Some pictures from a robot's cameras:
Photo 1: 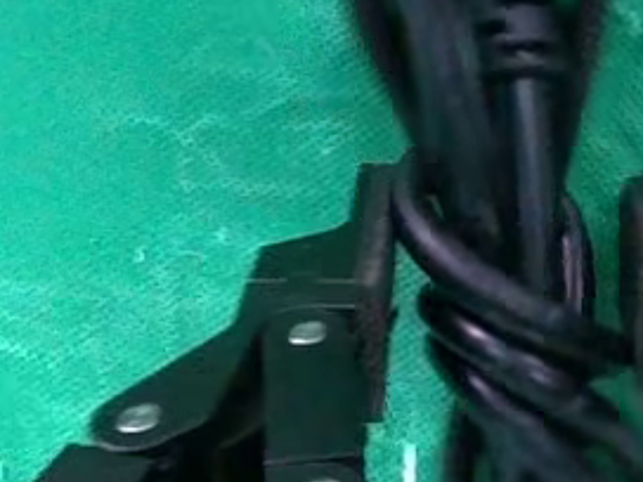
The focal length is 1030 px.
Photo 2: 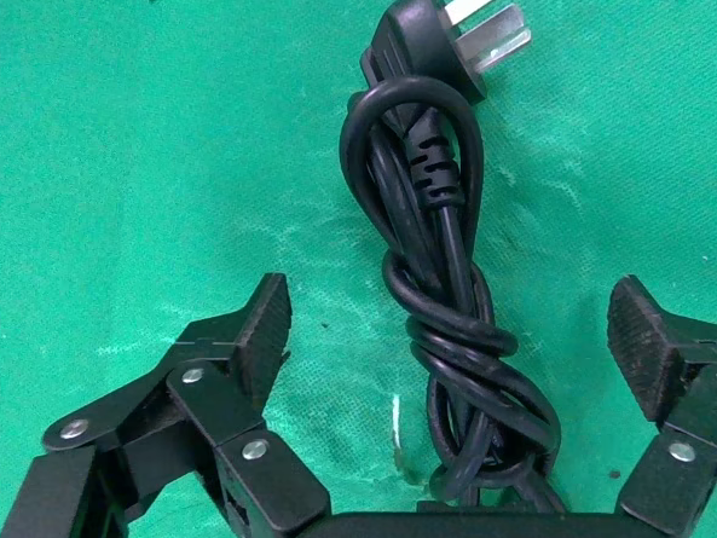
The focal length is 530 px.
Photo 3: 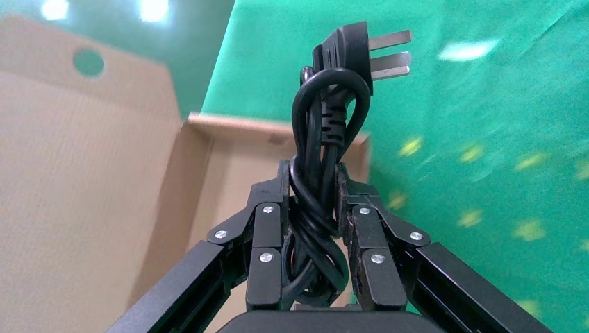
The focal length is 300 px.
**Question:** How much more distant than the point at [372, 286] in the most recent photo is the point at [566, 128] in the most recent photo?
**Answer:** Around 13.1 cm deeper.

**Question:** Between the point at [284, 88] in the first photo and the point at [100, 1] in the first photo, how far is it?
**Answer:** Looks like 3.4 cm.

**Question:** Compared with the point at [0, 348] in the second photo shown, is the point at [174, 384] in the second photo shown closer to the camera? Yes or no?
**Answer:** Yes.

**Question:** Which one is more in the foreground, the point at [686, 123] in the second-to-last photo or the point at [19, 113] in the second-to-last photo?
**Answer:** That's the point at [686, 123] in the second-to-last photo.

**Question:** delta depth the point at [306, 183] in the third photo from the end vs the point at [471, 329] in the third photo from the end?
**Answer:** Something like 2.8 cm.

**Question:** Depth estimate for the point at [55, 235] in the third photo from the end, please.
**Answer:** It's roughly 18.2 cm from the lens.

